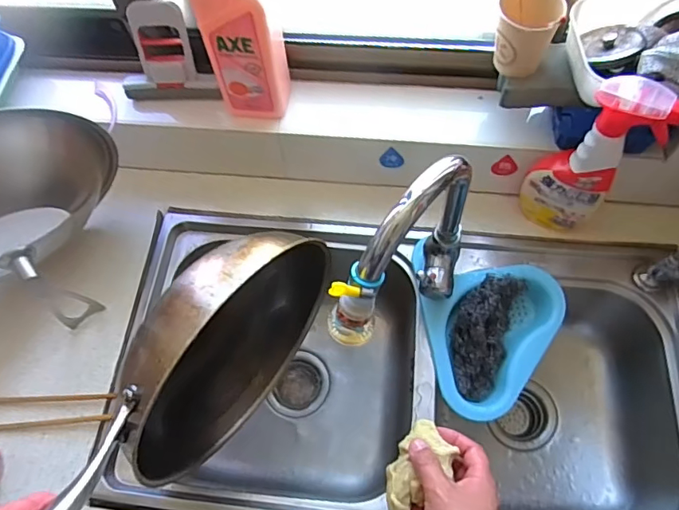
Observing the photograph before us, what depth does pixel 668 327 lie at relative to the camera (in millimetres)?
678

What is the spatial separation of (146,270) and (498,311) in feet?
1.661

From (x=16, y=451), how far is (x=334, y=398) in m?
0.450

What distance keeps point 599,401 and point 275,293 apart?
0.529 metres

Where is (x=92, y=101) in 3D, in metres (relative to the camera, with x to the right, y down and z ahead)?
(-0.443, -0.275, 0.911)

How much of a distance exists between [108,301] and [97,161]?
0.655ft

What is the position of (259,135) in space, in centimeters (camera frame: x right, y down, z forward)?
(-12.6, -18.8, 80.0)

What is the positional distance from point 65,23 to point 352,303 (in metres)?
0.655

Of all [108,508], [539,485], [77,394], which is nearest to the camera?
[108,508]

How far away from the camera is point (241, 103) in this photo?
0.696m

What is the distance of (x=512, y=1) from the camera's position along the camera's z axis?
0.572 metres

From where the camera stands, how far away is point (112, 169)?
2.336 ft

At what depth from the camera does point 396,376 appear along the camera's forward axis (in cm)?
83.6

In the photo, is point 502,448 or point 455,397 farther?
point 502,448

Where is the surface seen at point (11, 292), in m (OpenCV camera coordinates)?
(-0.441, 0.051, 0.683)

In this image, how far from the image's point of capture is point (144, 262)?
753mm

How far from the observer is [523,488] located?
74.8 cm

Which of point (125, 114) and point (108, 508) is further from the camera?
point (125, 114)

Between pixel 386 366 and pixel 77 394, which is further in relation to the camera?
pixel 386 366

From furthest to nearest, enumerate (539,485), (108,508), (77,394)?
(539,485), (77,394), (108,508)

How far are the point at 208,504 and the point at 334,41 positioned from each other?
0.622m

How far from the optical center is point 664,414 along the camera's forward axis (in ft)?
2.191

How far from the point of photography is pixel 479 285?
69.8 cm
